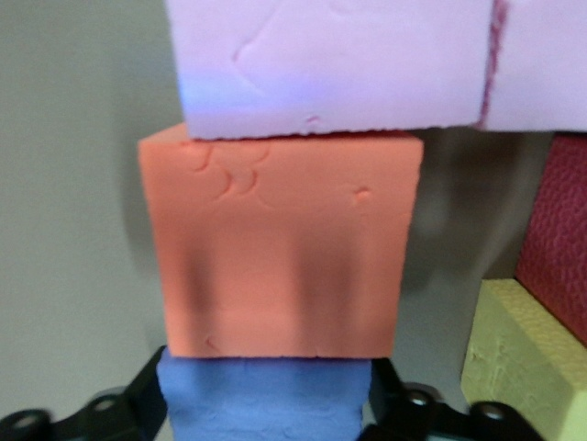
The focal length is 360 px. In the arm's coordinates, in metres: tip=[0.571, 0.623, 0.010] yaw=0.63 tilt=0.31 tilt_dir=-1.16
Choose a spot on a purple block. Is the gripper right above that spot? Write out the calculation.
Purple block: at (266, 404)
Where the gripper would land: (274, 336)
Error right in the picture: about 0.005 m (as if seen from straight overhead; perspective puts the point's pixel left of the landing spot)
Error up in the picture: about 0.024 m (as if seen from straight overhead; perspective puts the point's pixel below the landing spot)
Picture right, in the arm's axes = (cos(yaw), sin(yaw)) = (cos(0.63), sin(0.63)) = (0.808, 0.589)
Picture up, in the arm's axes = (-sin(yaw), cos(yaw)) = (-0.589, 0.808)
Move = error right * picture right + error up * picture up = 0.005 * (0.808, 0.589) + 0.024 * (-0.589, 0.808) = (-0.010, 0.022) m
Target = tip + move = (0.571, 0.623) + (-0.010, 0.022) = (0.561, 0.645) m
Distance to move = sqrt((-0.010)^2 + 0.022^2) = 0.024 m
Lined up (within 0.02 m)? 0.024 >= 0.02, so no
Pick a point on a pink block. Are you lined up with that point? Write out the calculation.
Pink block: at (330, 65)
Where the gripper would land: (274, 336)
Error right in the picture: about 0.021 m
Error up in the picture: about 0.121 m
Picture right, in the arm's axes = (cos(yaw), sin(yaw)) = (cos(0.63), sin(0.63)) = (0.808, 0.589)
Picture up, in the arm's axes = (-sin(yaw), cos(yaw)) = (-0.589, 0.808)
Move = error right * picture right + error up * picture up = 0.021 * (0.808, 0.589) + 0.121 * (-0.589, 0.808) = (-0.054, 0.110) m
Target = tip + move = (0.571, 0.623) + (-0.054, 0.110) = (0.517, 0.733) m
Distance to move = sqrt((-0.054)^2 + 0.110^2) = 0.123 m
Lined up (within 0.02 m)? 0.123 >= 0.02, so no
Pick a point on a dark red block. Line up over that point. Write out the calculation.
Dark red block: at (559, 234)
Where the gripper would land: (274, 336)
Error right in the picture: about 0.106 m
Error up in the picture: about 0.065 m
Picture right, in the arm's axes = (cos(yaw), sin(yaw)) = (cos(0.63), sin(0.63)) = (0.808, 0.589)
Picture up, in the arm's axes = (-sin(yaw), cos(yaw)) = (-0.589, 0.808)
Move = error right * picture right + error up * picture up = 0.106 * (0.808, 0.589) + 0.065 * (-0.589, 0.808) = (0.047, 0.115) m
Target = tip + move = (0.571, 0.623) + (0.047, 0.115) = (0.618, 0.738) m
Distance to move = sqrt(0.047^2 + 0.115^2) = 0.124 m
Lined up already (within 0.02 m)? 0.124 >= 0.02, so no
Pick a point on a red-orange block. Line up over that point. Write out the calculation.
Red-orange block: at (280, 244)
Where the gripper would land: (274, 336)
Error right in the picture: about 0.011 m
Error up in the picture: about 0.081 m
Picture right, in the arm's axes = (cos(yaw), sin(yaw)) = (cos(0.63), sin(0.63)) = (0.808, 0.589)
Picture up, in the arm's axes = (-sin(yaw), cos(yaw)) = (-0.589, 0.808)
Move = error right * picture right + error up * picture up = 0.011 * (0.808, 0.589) + 0.081 * (-0.589, 0.808) = (-0.039, 0.072) m
Target = tip + move = (0.571, 0.623) + (-0.039, 0.072) = (0.532, 0.695) m
Distance to move = sqrt((-0.039)^2 + 0.072^2) = 0.082 m
Lined up already (within 0.02 m)? 0.082 >= 0.02, so no
